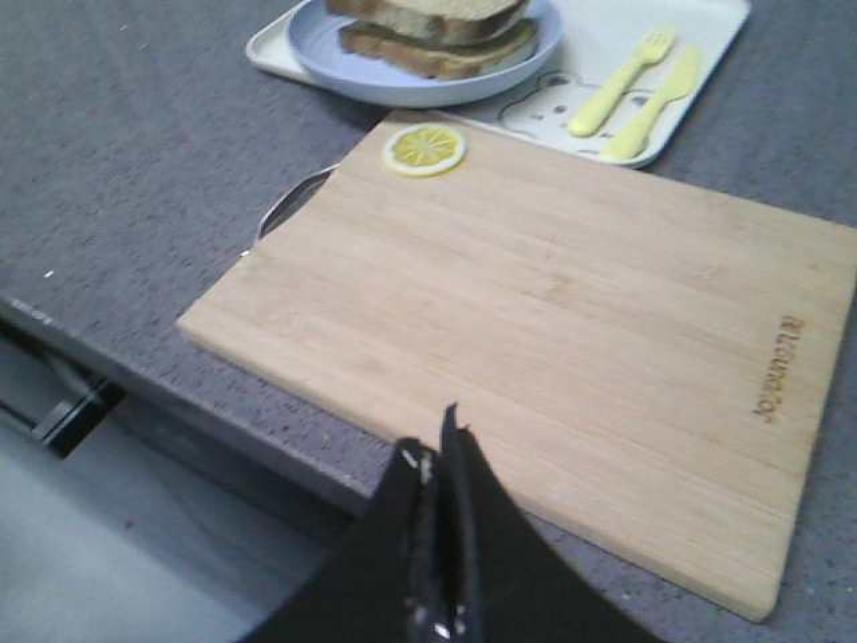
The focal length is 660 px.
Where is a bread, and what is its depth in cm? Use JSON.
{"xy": [450, 63], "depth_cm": 50.3}
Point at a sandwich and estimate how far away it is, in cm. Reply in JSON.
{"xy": [435, 39], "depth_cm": 50.4}
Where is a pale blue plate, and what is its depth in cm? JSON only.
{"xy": [314, 54], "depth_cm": 55.3}
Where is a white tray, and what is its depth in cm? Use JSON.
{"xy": [605, 30], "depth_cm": 58.4}
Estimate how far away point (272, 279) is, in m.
0.40
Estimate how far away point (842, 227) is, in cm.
39.0
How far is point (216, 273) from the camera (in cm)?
43.1
